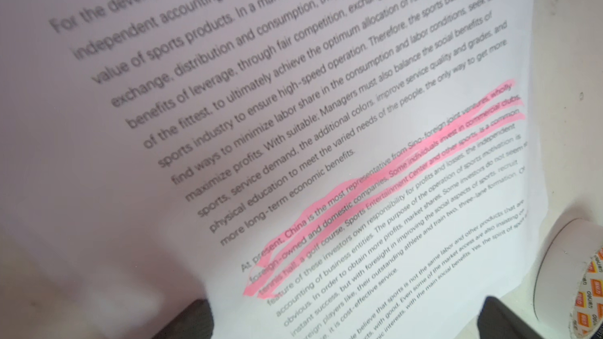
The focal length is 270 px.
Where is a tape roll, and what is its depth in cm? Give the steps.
Pixel: (578, 279)
Opposite edges: (558, 330), (600, 226)
Size in the image = √((600 - 558)² + (330 - 226)²) = 112 px
True size ≈ 8.2 cm
Distance from the camera = focal length · true size / size in the image = 270 · 8.2 / 112 = 19.8 cm
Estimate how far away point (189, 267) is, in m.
0.091
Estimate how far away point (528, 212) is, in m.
0.186
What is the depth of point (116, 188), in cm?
7.7
